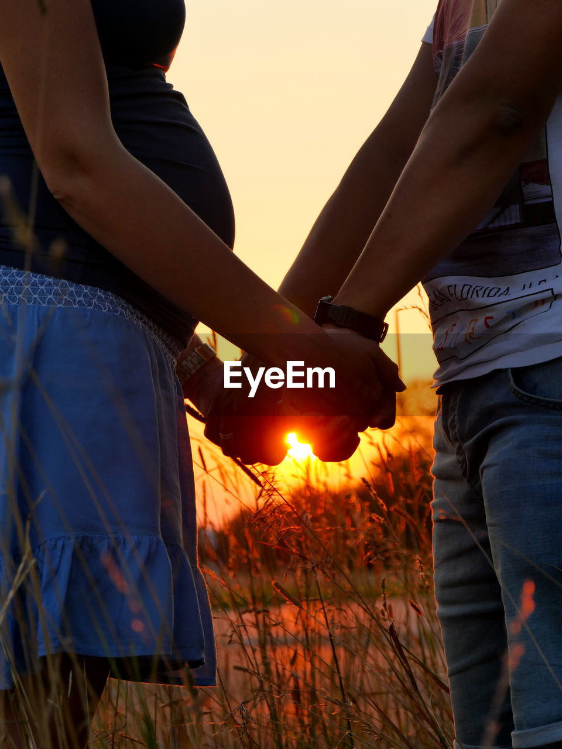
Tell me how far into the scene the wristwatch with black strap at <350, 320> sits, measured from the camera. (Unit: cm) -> ~105.3 cm
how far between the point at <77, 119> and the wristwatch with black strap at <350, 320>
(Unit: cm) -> ~30.7 cm
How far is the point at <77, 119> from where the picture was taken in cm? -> ~98.7 cm
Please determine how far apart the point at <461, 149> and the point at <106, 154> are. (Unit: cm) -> ~31.1 cm
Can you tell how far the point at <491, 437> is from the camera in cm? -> ~94.8 cm
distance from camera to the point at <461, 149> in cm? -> ~96.5 cm
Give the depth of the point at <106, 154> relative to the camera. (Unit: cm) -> ~99.3 cm
